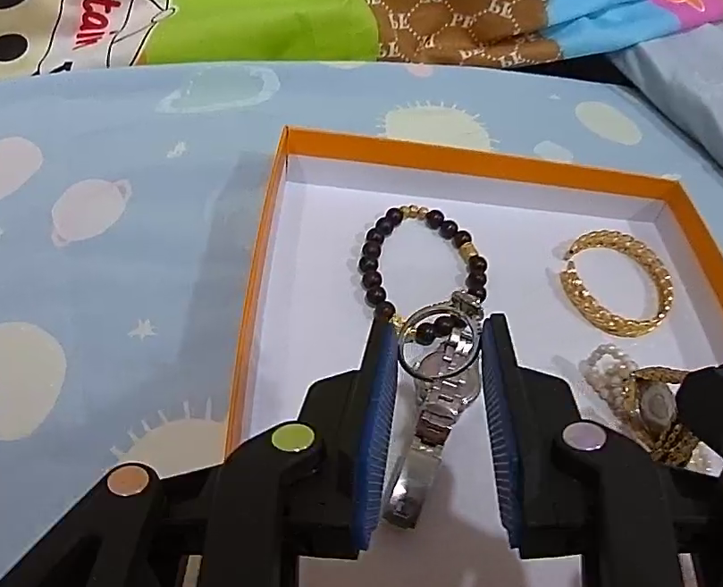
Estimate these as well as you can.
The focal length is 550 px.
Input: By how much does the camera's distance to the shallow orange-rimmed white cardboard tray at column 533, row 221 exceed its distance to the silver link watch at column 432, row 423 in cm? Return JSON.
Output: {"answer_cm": 8.3}
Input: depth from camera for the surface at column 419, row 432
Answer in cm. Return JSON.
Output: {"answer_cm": 17.0}
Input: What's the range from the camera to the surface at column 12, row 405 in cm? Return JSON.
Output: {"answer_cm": 16.3}
